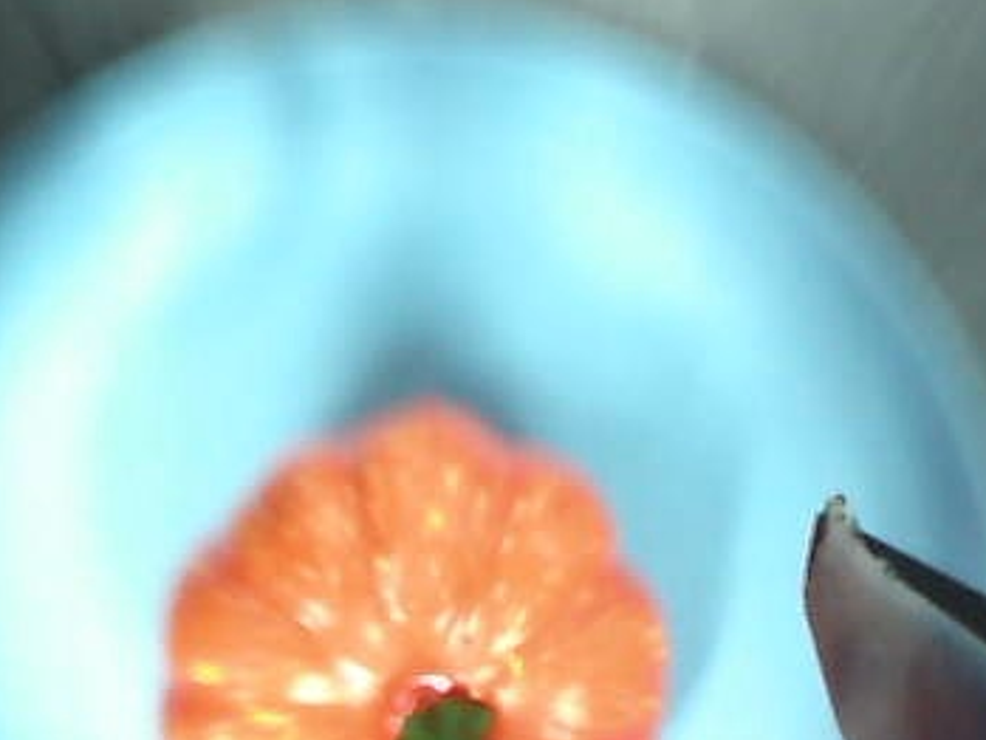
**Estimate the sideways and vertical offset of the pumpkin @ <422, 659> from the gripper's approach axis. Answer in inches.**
0.3 inches to the right; 1.4 inches down.

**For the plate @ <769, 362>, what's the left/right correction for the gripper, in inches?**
2.9 inches to the right.

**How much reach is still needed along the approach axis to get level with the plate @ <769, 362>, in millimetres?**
94 millimetres.

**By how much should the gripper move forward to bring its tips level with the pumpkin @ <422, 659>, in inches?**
1.1 inches.

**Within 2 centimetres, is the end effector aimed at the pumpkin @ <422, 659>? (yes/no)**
No.

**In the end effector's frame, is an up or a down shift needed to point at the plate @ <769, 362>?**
Down.

